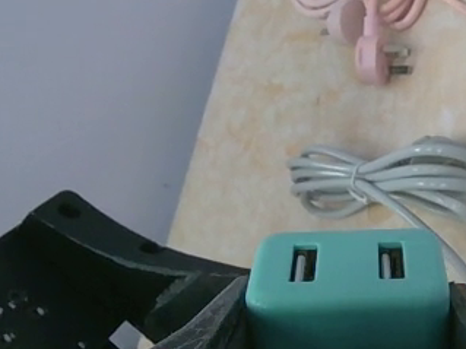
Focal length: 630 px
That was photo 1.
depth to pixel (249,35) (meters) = 0.683
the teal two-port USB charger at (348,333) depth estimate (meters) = 0.123
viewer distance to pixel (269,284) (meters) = 0.129
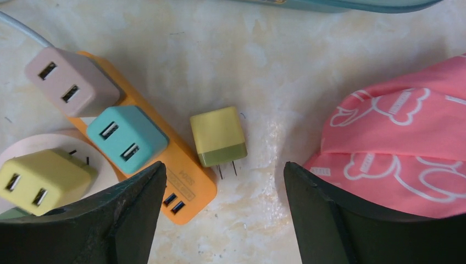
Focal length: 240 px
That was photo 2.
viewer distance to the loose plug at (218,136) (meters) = 0.197
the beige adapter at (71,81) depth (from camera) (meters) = 0.139
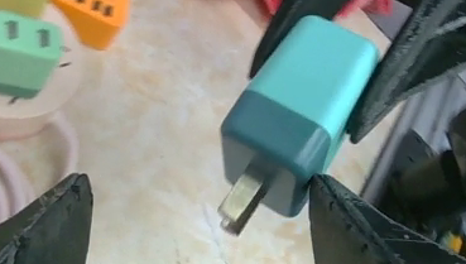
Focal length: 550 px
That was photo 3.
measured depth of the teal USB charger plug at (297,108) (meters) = 0.139
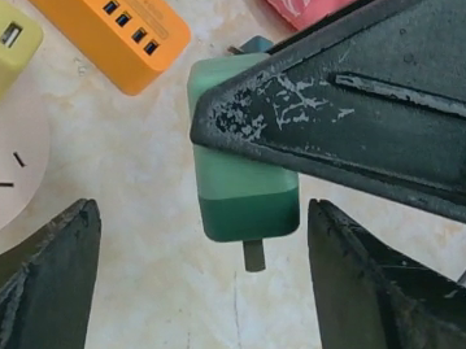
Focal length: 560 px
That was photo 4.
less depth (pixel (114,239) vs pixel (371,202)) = pixel (114,239)
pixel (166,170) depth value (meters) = 0.329
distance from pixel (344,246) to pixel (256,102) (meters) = 0.040
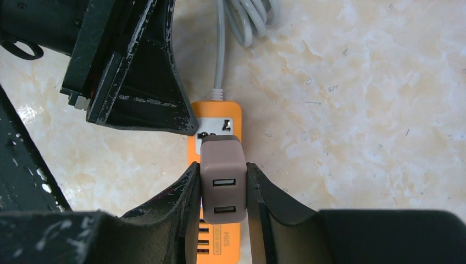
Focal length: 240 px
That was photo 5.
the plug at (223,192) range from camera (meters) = 0.127
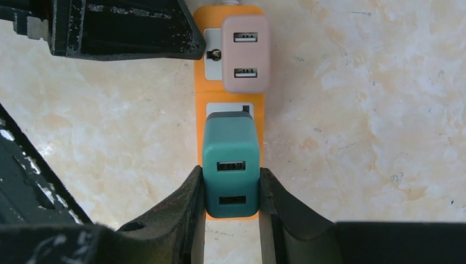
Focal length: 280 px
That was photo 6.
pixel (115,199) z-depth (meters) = 0.252
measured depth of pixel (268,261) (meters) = 0.093
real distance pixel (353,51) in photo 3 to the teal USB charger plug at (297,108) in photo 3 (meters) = 0.025
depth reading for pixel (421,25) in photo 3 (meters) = 0.150
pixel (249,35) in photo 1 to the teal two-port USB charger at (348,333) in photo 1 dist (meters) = 0.588
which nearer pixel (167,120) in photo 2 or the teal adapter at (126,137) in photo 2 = teal adapter at (126,137) in photo 2
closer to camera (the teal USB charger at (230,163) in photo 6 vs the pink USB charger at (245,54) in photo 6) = teal USB charger
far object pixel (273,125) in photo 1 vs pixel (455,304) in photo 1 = pixel (273,125) in photo 1
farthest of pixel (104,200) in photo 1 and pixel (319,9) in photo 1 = pixel (104,200) in photo 1
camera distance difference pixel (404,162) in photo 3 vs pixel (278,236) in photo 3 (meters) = 0.151
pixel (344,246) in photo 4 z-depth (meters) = 0.112
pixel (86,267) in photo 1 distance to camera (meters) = 0.228
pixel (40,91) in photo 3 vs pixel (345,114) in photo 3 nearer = pixel (345,114) in photo 3
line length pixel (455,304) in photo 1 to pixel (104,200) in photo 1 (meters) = 0.648
